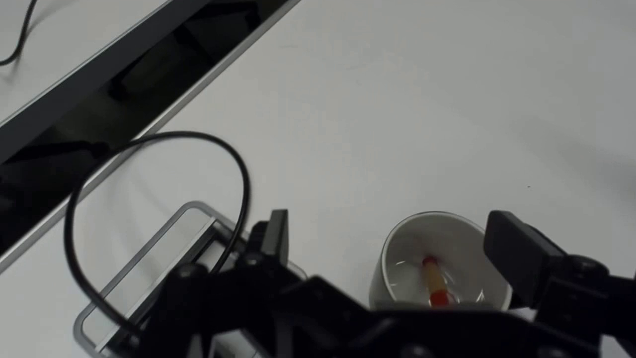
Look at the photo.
1. What depth does the camera see pixel (455, 188) at? Answer in m. A rough figure will do. Tell me briefly.
The photo places pixel (455, 188) at a depth of 0.37 m.
2. Which one is farther, camera-wise: pixel (138, 189) or pixel (363, 62)? Use a full sentence.
Ranking pixel (138, 189) and pixel (363, 62) by depth, the farther comes out as pixel (363, 62).
3. Please tell me whether pixel (563, 30) or pixel (571, 207) is farther from the camera. Use a full sentence.
Between pixel (571, 207) and pixel (563, 30), the one that lies farther from the camera is pixel (563, 30).
